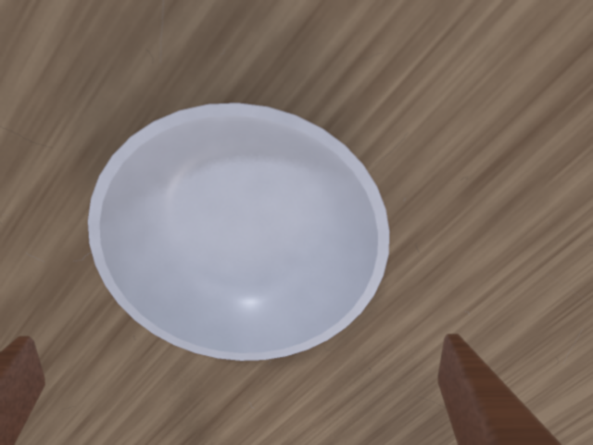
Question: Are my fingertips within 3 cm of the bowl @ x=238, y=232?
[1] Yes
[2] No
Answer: [2]

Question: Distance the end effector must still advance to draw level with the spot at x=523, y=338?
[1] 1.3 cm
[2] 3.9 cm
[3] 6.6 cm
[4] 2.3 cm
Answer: [3]

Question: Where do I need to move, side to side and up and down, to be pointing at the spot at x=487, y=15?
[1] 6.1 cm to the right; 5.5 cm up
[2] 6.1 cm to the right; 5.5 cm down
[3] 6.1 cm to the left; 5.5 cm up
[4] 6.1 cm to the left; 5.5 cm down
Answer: [1]

